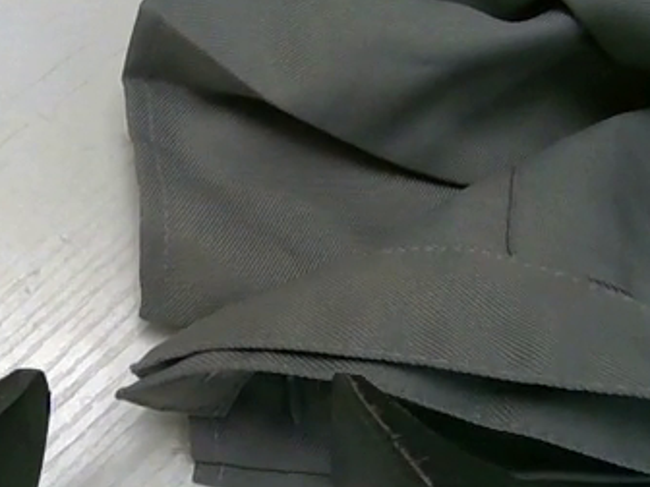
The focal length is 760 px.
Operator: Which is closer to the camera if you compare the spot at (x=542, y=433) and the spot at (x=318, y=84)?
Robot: The spot at (x=542, y=433).
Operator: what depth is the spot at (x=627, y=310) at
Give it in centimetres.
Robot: 17.1 cm.
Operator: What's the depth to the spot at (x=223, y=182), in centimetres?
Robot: 21.1 cm.
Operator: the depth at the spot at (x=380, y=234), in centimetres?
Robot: 21.8 cm.
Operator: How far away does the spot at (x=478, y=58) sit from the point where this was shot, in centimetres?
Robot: 21.0 cm.
